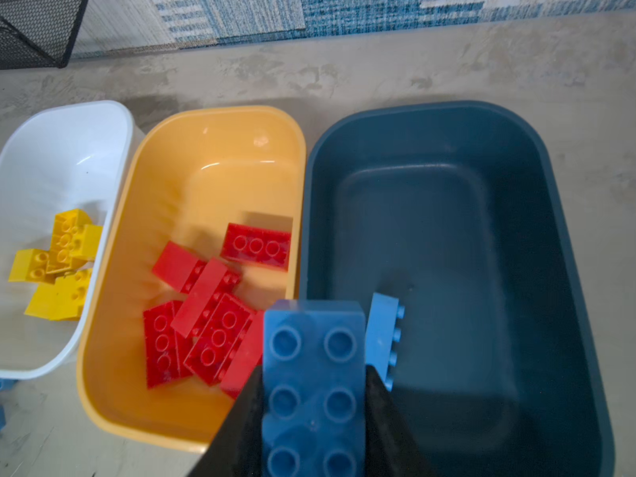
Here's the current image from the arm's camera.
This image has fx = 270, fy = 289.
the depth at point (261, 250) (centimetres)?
Point (261, 250) sits about 24.3 cm away.

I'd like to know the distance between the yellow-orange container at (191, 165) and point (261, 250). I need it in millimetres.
Just about 128 mm.

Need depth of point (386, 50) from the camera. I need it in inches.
I'd estimate 12.3 in.

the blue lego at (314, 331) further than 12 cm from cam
no

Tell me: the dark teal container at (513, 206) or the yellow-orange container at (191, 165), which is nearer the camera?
Closer: the dark teal container

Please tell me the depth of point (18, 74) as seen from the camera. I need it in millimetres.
The depth is 429 mm.

